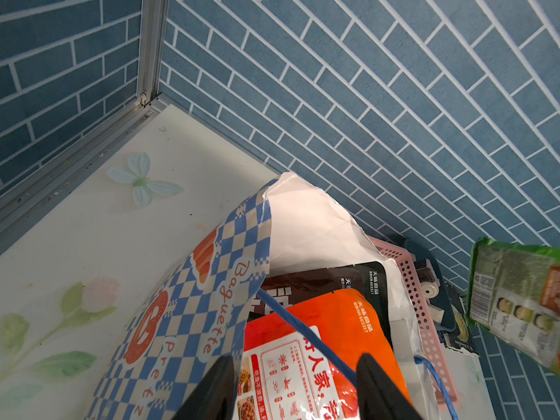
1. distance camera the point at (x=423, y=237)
0.735 m.
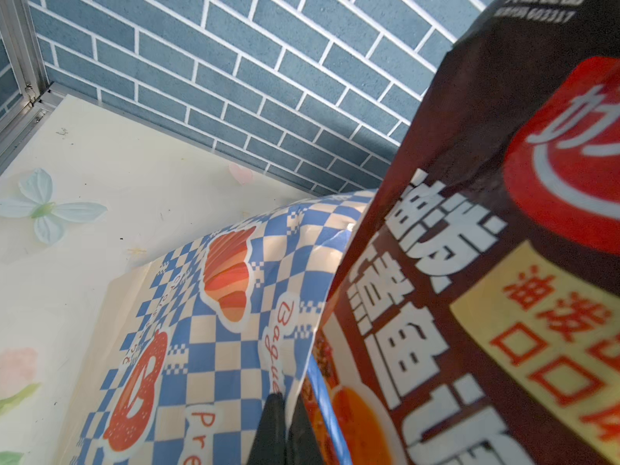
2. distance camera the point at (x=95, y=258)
0.326 m.
